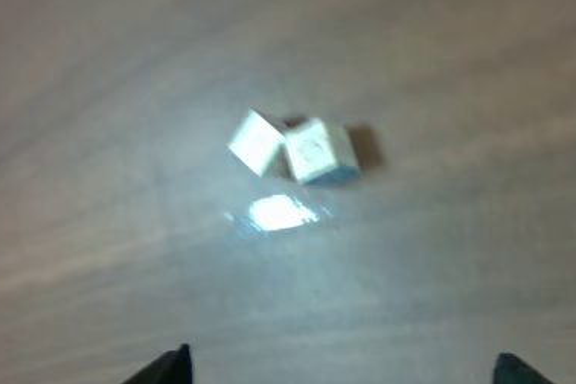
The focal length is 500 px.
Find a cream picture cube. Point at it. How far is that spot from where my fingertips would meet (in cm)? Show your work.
Where the fingertips would meet: pixel (340, 376), depth ≈ 9.5 cm
Cream picture cube: pixel (323, 163), depth ≈ 28.6 cm
Ahead = object depth - fingertip depth = 28.6 - 9.5 = 19.1 cm
Right of the fingertips ≈ -1.0 cm
Down from the fingertips ≈ -5.3 cm
Distance = √(ahead² + right² + down²) = √(19.1² + (-1.0)² + (-5.3)²) = 19.8 cm
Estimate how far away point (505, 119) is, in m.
0.269
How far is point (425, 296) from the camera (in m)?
0.283
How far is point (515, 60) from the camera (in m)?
0.268
